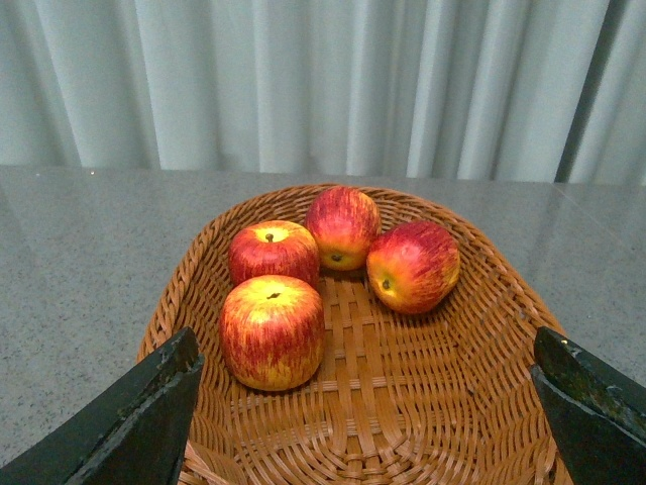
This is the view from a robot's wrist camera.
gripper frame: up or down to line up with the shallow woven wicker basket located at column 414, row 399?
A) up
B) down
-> B
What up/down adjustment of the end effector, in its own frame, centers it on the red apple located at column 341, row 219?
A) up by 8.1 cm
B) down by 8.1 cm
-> B
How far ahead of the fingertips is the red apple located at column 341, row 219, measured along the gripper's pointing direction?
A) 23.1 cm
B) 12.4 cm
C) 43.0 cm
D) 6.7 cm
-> A
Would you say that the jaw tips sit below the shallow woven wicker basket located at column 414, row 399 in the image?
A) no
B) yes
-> A
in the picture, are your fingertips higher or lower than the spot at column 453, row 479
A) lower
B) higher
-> B
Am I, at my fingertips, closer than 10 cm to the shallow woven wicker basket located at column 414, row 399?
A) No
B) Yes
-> A
